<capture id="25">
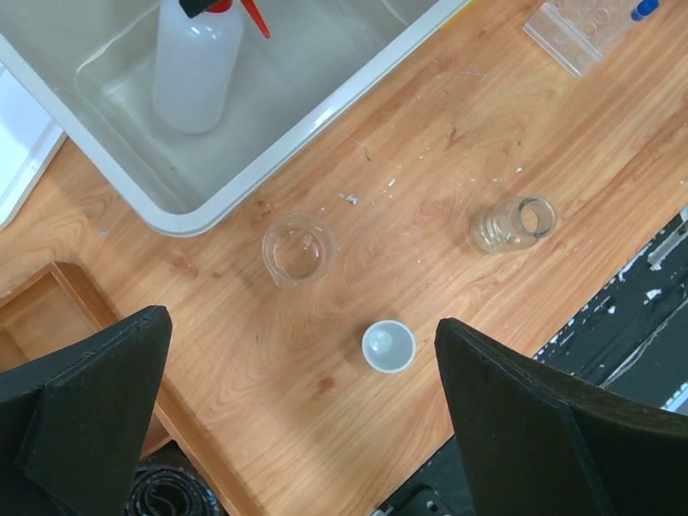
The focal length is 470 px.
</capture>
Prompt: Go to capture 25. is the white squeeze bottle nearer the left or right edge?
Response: Left

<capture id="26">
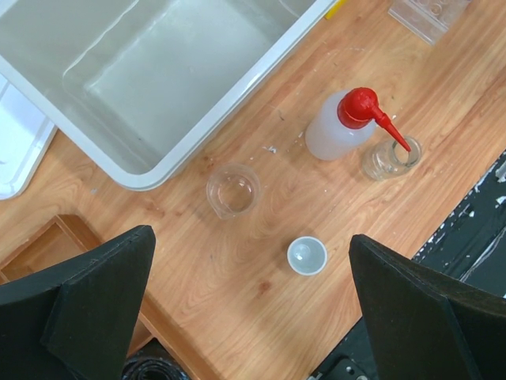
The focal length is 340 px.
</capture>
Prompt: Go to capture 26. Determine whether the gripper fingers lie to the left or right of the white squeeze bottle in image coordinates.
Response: Left

